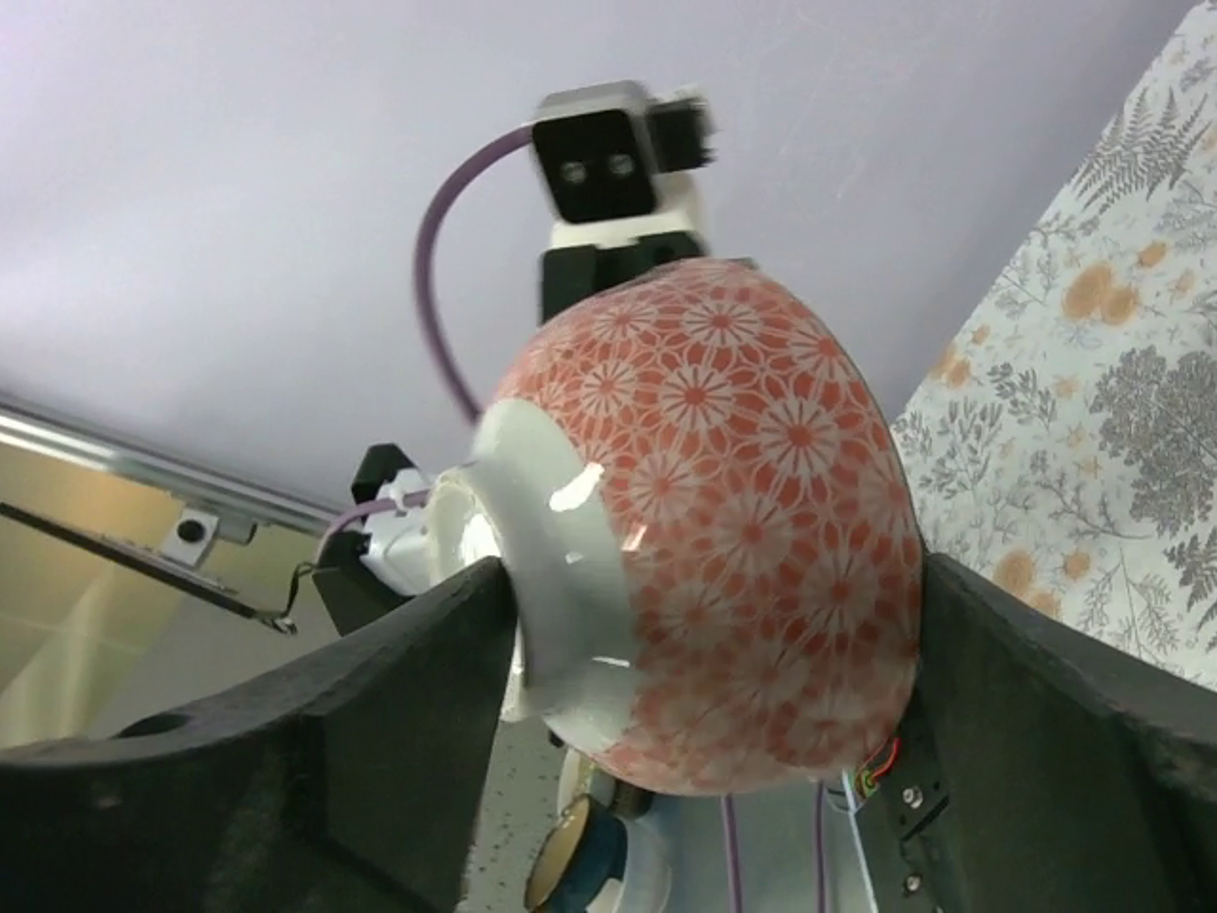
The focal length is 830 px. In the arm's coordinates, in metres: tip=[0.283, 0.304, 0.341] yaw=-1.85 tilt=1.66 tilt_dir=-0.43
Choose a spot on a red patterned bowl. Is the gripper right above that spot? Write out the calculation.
Red patterned bowl: pixel (731, 685)
Spot straight below the gripper: (714, 566)
Gap right in the picture ≈ -0.002 m
Gap up in the picture ≈ -0.023 m
Picture right, in the arm's axes = (cos(yaw), sin(yaw)) = (cos(-1.85), sin(-1.85)) = (-0.276, -0.961)
Picture up, in the arm's axes = (-sin(yaw), cos(yaw)) = (0.961, -0.276)
Move = gap right × picture right + gap up × picture up = -0.002 × (-0.276, -0.961) + (-0.023) × (0.961, -0.276) = (-0.022, 0.008) m
Goal = tip + move = (0.283, 0.304) + (-0.022, 0.008) = (0.261, 0.312) m
Distance to move = √((-0.022)² + 0.008²) = 0.023 m
Lined up (within 0.02 m)? 0.023 ≥ 0.02, so no
